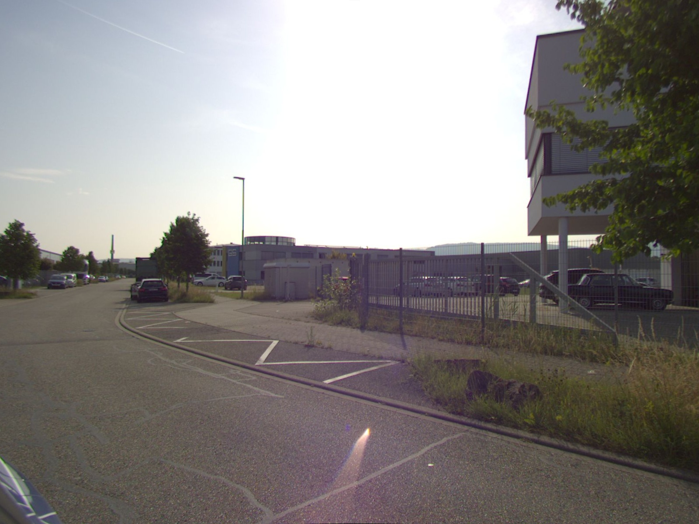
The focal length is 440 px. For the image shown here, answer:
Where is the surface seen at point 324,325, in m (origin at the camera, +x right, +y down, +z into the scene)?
(-0.75, 1.85, 13.05)

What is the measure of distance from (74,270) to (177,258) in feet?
145

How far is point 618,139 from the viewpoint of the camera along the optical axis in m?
4.37

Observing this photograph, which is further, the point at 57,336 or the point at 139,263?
the point at 139,263

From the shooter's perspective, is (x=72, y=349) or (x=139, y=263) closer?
(x=72, y=349)

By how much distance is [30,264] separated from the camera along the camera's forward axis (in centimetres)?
3427

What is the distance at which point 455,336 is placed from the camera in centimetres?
972

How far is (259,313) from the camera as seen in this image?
18809 millimetres

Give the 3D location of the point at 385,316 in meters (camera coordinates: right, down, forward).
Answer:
(1.13, 1.66, 13.66)

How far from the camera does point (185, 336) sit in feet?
37.2

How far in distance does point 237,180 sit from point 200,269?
630 centimetres

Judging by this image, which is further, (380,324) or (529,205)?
(529,205)

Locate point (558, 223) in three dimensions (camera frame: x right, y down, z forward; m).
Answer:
(8.27, -1.49, 17.09)

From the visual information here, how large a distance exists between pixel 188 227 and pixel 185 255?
181 centimetres

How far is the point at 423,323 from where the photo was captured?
11176mm

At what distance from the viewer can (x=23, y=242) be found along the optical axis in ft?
112

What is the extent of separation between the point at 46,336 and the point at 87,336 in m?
1.15

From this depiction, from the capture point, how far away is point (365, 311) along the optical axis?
45.4 ft

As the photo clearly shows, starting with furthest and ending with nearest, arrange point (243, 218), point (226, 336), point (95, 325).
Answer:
point (243, 218), point (95, 325), point (226, 336)

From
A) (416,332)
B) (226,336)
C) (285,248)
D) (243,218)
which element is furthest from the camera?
(285,248)

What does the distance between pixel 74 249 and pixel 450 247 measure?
67.5 m

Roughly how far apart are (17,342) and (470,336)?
10513mm

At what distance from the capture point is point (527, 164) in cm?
2280
